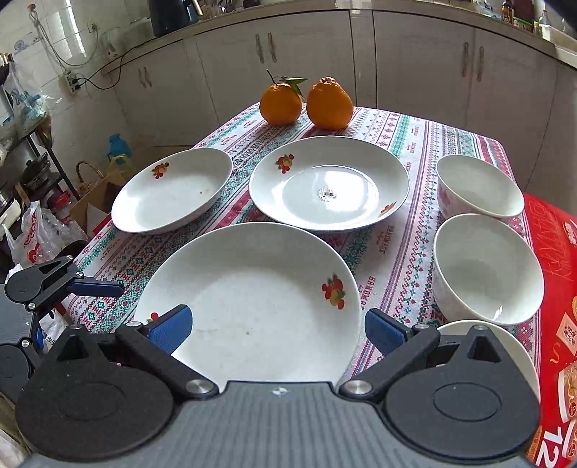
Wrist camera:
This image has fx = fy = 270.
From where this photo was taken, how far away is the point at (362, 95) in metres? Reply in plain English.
The depth of the point at (362, 95) is 0.925 meters.
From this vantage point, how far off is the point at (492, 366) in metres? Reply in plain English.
The distance between the camera and the point at (492, 366) comes out to 0.052 meters.
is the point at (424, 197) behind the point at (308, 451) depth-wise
Yes
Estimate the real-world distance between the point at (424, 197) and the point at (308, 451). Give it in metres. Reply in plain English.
A straight line from the point at (424, 197) to the point at (308, 451) would be 0.321 meters long.
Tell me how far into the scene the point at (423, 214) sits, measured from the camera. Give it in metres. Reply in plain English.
Measured from the camera, the point at (423, 214) is 0.270 meters away.
